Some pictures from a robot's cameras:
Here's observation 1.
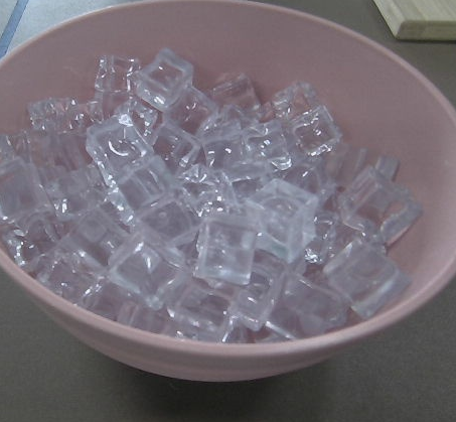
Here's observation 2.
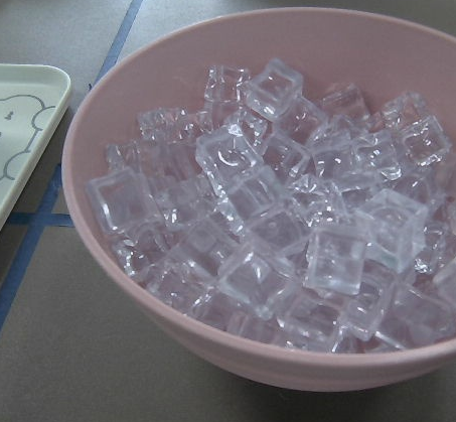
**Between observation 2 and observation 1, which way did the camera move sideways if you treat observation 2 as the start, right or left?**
right

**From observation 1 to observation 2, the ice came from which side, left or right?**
left

